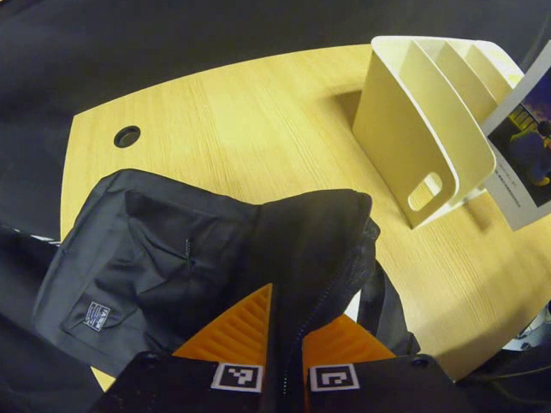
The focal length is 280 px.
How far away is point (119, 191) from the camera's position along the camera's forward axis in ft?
1.07

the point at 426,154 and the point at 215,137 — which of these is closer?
the point at 426,154

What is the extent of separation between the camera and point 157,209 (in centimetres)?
33.1

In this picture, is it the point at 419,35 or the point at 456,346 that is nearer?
the point at 456,346

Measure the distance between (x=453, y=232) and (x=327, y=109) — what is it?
0.33 meters

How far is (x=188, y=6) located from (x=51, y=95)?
0.34 m

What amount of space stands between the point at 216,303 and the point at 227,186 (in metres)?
0.20

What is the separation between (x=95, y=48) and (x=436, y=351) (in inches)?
30.95

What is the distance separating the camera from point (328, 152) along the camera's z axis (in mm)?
432

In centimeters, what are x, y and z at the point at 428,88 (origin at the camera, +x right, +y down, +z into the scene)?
(22.4, -19.0, 31.8)

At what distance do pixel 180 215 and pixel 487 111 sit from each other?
1.586 ft

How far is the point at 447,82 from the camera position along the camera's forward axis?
0.28m

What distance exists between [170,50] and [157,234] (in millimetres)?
396

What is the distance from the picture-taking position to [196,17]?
0.36 metres

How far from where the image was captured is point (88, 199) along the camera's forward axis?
1.012 feet

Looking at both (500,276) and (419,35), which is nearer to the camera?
(500,276)

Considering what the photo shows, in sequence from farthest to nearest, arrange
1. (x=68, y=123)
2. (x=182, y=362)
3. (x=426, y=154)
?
1. (x=68, y=123)
2. (x=426, y=154)
3. (x=182, y=362)

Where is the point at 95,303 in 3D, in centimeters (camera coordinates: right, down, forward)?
(-21.9, 14.1, 26.3)

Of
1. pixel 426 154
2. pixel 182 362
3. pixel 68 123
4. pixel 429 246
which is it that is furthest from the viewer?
pixel 68 123

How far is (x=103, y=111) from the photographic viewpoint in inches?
18.99

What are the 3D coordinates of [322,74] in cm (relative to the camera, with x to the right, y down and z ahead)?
(10.3, -31.8, 51.8)

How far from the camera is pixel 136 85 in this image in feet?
1.54

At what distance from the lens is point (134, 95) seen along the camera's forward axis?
495 millimetres
